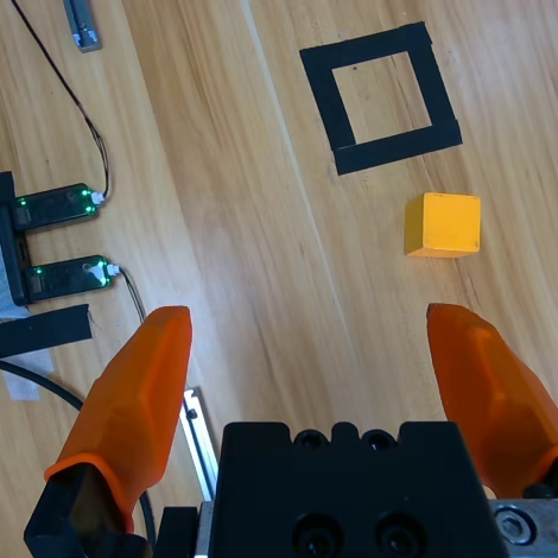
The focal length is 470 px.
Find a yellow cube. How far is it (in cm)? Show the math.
Location: (441, 220)
Edges: (406, 223), (480, 226)
Span in pixels = √((480 − 406)² + (226 − 223)²) = 74 px
True span ≈ 5.0 cm
Distance = focal length × true span / span in pixels = 470 × 5.0 / 74 = 31.8 cm
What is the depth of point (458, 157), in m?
0.36
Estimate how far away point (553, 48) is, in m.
0.37
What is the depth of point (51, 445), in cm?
32.0
